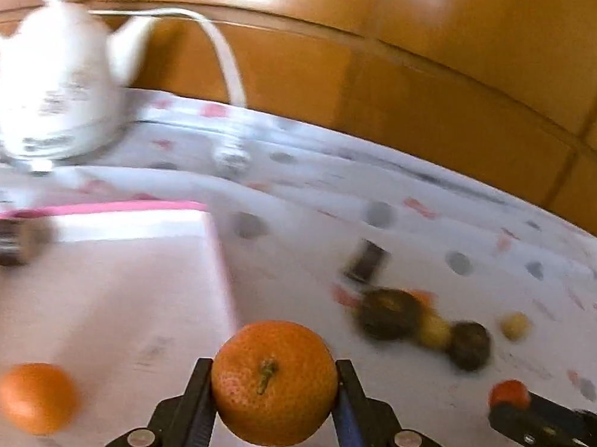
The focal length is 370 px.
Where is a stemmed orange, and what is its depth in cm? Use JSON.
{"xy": [274, 384], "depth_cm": 9.6}
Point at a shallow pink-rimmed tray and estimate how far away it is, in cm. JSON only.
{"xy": [217, 274], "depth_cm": 24.4}
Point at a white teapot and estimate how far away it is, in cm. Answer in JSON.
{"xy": [55, 77], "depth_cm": 26.8}
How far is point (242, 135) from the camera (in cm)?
43.5
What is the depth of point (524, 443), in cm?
15.3
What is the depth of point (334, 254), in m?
0.30
